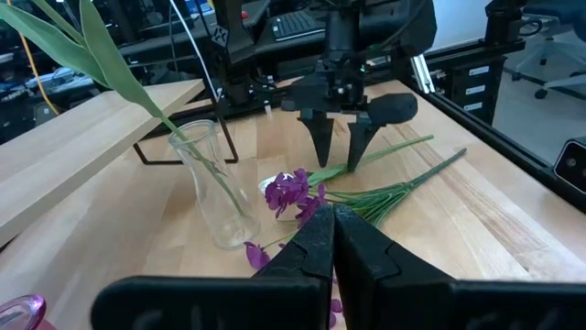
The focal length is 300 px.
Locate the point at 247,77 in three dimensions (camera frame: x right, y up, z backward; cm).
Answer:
(-10.4, 19.5, -63.9)

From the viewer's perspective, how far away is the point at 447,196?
35.0 cm

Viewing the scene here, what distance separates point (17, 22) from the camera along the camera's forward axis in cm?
17.1

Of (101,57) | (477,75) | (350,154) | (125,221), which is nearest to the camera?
(101,57)

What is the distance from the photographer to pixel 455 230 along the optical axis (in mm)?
308

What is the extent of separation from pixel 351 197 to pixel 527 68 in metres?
2.704

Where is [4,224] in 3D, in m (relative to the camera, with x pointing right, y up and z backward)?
(-0.208, -0.040, -0.209)

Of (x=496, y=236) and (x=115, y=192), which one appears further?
(x=115, y=192)

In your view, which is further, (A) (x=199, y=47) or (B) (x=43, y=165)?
(A) (x=199, y=47)

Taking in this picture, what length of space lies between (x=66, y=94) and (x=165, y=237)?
1783mm

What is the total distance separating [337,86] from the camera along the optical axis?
13.15 inches

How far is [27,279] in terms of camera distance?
375 mm

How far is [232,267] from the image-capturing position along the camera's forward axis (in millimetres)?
327

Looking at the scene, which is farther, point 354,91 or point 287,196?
point 354,91

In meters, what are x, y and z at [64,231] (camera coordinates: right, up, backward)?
(-0.351, -0.096, -0.444)

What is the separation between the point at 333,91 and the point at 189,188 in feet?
0.930

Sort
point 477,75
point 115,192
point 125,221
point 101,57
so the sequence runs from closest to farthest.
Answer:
point 101,57
point 125,221
point 115,192
point 477,75

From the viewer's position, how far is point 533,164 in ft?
1.167

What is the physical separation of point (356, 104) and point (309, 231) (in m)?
0.321

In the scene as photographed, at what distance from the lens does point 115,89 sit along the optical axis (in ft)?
0.672

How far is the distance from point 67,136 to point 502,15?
2.708 feet

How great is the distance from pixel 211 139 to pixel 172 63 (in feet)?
2.655

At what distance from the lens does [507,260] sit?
0.269m
